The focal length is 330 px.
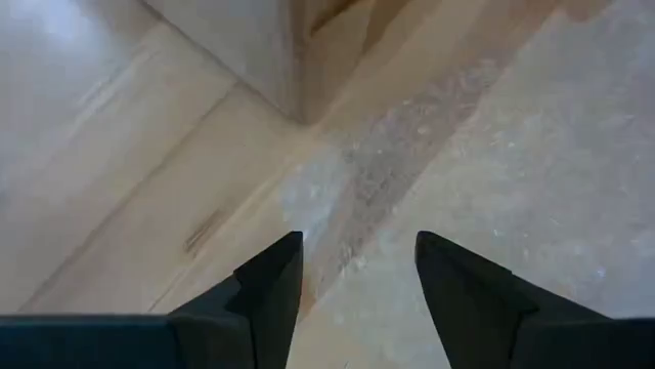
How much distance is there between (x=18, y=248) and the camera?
0.134 metres

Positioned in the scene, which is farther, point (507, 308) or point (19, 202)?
point (19, 202)

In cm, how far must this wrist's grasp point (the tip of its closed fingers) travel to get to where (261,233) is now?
5.1

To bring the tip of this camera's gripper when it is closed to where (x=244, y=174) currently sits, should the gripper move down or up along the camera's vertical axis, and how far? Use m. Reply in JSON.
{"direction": "up", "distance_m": 0.025}

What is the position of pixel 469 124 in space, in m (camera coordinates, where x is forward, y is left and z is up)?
(0.155, -0.065, 0.030)

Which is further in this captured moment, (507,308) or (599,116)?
(599,116)

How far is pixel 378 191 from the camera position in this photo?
5.82 inches

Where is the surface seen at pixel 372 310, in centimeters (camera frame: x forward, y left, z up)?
(14.3, -1.8, -5.3)

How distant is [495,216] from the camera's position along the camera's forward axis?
151 millimetres

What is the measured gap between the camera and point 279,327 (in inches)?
3.02

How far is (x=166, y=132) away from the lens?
0.469 ft

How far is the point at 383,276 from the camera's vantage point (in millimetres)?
144

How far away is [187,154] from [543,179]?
0.535 feet

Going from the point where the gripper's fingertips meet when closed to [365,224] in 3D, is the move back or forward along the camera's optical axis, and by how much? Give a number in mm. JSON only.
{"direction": "forward", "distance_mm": 36}

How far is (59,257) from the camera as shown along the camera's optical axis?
13.5cm

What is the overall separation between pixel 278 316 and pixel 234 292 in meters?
0.015

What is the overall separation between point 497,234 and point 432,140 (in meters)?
0.052

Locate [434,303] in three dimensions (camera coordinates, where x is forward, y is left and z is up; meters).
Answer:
(0.092, -0.029, -0.032)

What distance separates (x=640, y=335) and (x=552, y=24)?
0.176 metres

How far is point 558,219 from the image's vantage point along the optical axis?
154mm

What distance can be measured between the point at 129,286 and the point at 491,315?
13.6cm

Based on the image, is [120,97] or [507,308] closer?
[507,308]

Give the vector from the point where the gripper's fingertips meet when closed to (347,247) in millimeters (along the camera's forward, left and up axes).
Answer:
(35, 3, -7)

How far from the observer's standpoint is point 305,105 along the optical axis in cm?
13.7

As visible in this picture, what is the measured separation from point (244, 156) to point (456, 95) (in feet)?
0.335
